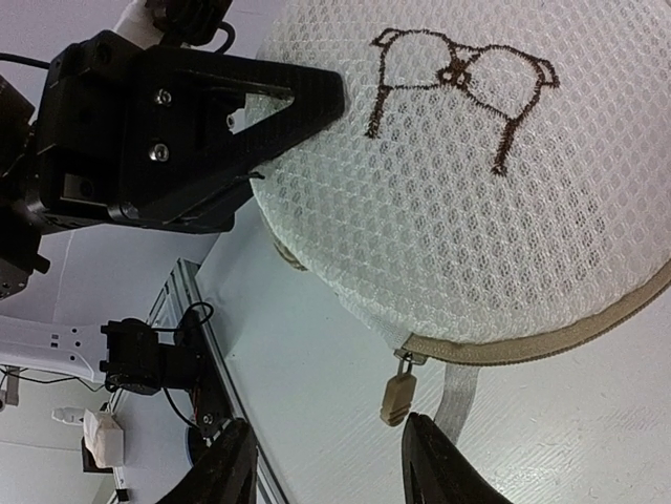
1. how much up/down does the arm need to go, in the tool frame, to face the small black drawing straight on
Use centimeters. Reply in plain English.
Roughly 9.7cm up.
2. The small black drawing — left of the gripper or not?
no
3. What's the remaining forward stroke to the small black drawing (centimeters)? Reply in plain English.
That'd be 3.8cm.
